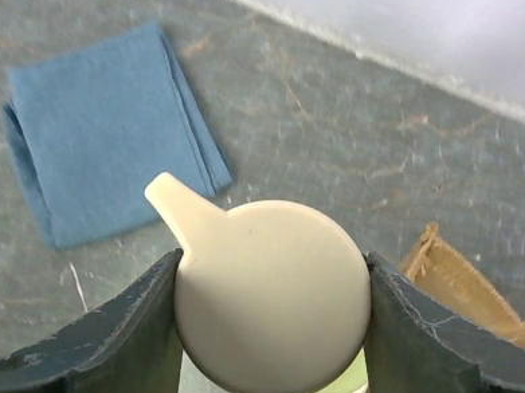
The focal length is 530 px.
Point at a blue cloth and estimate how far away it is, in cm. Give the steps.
Pixel: (102, 117)
Opposite edges: (15, 171), (195, 99)
Span in the image = √((195 − 15)² + (171 − 99)²) = 194 px
Actual span ≈ 21.7 cm
Depth = focal length × actual span ÷ span in the image = 530 × 21.7 ÷ 194 = 59.3 cm
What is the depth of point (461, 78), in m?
0.572
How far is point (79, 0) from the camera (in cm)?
66.7
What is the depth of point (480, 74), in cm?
55.5
